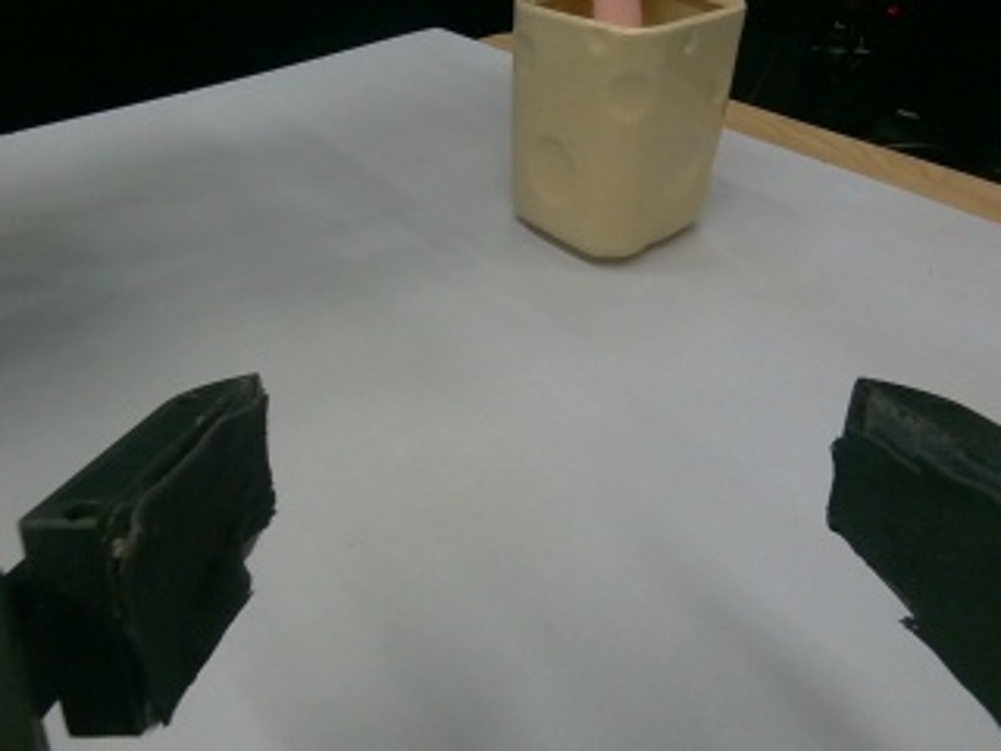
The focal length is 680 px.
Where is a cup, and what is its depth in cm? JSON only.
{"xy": [620, 89], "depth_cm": 27.3}
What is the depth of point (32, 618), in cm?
6.3
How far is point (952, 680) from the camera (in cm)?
18.2
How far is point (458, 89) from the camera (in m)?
0.519
